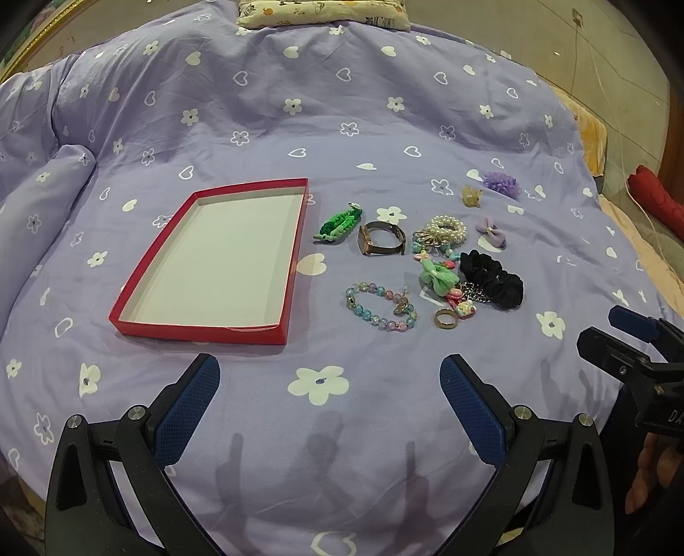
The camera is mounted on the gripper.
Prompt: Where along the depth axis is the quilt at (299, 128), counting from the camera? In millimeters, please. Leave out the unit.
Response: 517

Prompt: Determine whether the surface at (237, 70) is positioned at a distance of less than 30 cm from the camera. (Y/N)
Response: N

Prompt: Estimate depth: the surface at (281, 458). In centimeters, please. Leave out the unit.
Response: 14

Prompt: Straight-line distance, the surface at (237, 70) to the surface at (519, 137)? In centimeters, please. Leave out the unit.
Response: 72

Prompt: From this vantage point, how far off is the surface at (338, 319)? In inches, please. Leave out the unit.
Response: 9

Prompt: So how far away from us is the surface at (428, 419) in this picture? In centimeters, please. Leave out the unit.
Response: 16

